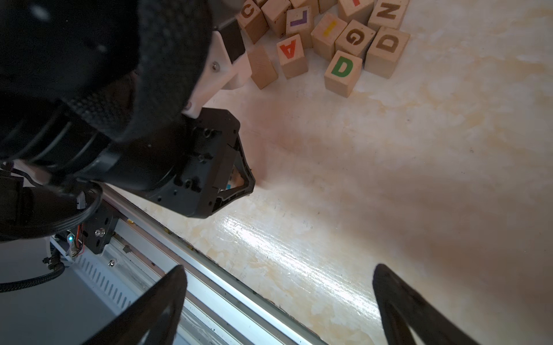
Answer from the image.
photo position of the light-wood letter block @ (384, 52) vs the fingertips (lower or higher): Higher.
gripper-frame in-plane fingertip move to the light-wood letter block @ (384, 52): Right by 10.7 cm / up by 9.9 cm.
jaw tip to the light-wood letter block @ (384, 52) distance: 21.6 cm.
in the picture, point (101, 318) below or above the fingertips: Below.
